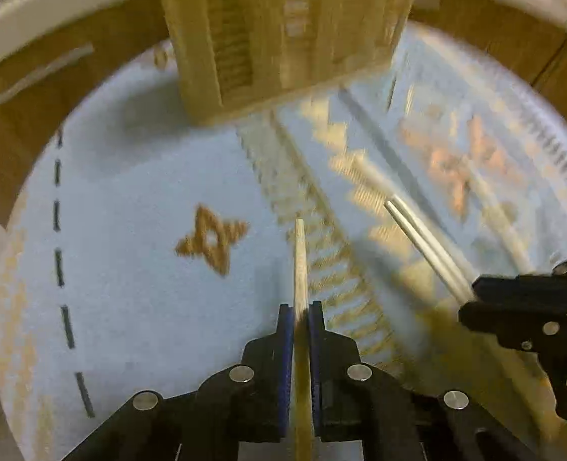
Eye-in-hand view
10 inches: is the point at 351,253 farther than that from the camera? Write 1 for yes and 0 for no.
0

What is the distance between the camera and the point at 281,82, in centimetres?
20.0

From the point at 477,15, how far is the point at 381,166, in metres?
0.495

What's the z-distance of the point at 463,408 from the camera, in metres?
0.057

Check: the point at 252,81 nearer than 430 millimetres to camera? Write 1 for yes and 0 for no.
1

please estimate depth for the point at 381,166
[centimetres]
19.7

